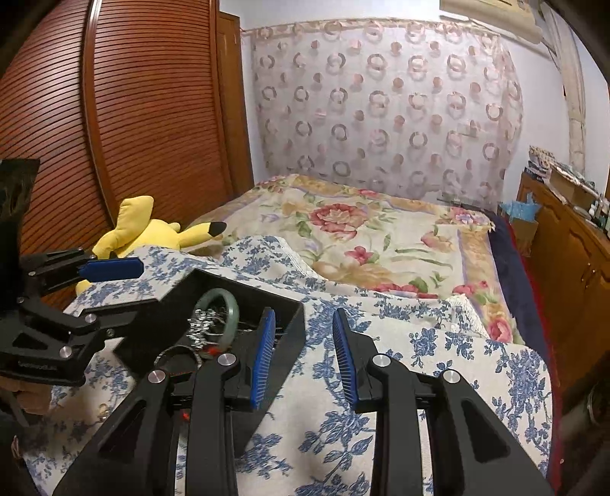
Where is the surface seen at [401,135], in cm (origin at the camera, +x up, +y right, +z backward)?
(95.8, 77.5, -156.1)

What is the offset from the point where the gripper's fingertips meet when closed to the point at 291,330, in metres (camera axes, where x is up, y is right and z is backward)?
(-0.018, -0.010, -0.039)

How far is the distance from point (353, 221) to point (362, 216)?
64mm

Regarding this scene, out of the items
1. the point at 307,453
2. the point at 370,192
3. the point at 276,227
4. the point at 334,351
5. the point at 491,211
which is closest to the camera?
the point at 307,453

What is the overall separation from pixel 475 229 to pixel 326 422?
1100 mm

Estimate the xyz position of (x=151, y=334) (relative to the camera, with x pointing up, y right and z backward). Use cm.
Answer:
(-7.5, -14.6, -18.3)

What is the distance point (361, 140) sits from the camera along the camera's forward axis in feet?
5.642

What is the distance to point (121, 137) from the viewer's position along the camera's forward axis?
606 mm

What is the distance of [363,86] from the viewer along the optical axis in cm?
145.0

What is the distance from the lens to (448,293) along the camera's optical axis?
0.605m

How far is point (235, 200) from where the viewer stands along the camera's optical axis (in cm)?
118.5

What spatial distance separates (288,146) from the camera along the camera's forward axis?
200.7 centimetres

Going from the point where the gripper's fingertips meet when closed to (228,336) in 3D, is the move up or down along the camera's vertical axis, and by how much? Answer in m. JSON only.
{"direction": "down", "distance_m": 0.032}

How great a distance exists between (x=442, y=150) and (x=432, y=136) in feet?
0.444

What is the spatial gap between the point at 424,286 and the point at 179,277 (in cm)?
64.2

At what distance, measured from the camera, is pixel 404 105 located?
4.631 ft

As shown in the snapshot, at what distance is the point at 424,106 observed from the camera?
1.341 m

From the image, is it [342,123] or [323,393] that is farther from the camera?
[342,123]

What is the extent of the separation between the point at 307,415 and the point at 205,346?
0.110 metres

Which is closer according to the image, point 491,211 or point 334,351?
point 334,351

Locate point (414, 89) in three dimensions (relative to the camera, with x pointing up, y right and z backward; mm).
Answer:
(1274, 848, -1298)

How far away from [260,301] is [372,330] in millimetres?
114

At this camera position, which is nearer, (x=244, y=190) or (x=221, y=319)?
(x=221, y=319)

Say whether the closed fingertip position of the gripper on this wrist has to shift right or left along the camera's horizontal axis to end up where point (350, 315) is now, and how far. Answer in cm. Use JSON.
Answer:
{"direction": "right", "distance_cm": 4.8}

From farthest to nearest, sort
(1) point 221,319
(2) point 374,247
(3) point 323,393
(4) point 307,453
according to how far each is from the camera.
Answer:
(2) point 374,247 > (1) point 221,319 > (3) point 323,393 > (4) point 307,453

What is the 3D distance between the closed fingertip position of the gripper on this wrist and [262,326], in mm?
32

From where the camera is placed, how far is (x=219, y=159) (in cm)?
116.5
